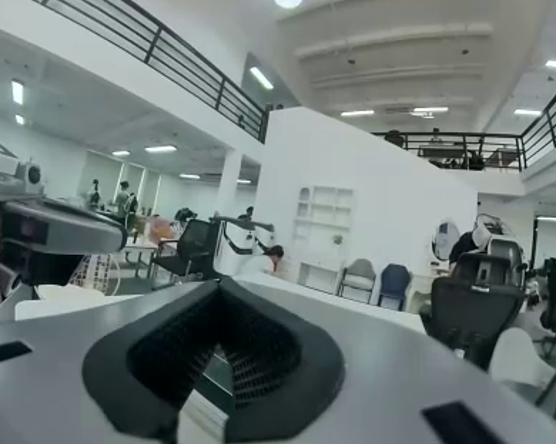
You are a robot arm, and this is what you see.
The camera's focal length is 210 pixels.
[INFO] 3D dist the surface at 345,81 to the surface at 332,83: 14.5 in
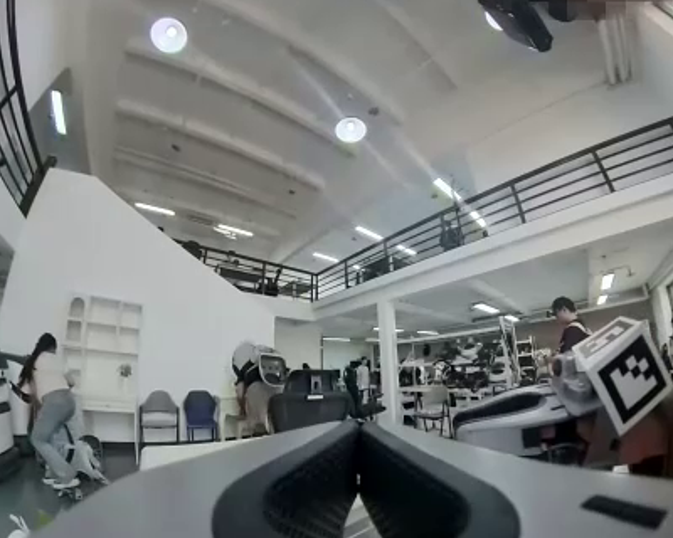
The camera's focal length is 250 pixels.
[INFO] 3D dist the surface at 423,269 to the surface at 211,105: 186.6 in
